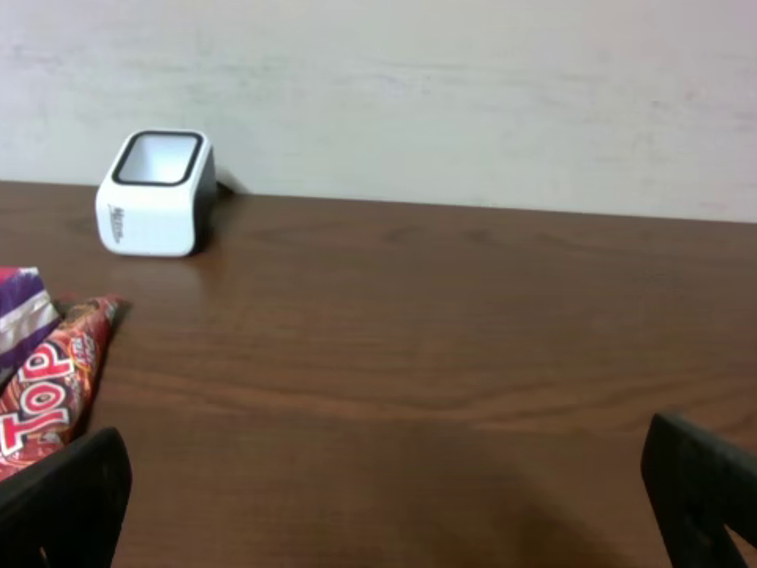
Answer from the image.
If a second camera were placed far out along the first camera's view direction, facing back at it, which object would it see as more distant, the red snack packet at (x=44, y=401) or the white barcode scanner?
the red snack packet
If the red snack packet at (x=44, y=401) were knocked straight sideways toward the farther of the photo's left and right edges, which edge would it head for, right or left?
right
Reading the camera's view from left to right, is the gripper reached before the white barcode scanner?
no
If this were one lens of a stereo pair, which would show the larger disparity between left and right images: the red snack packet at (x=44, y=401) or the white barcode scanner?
the red snack packet
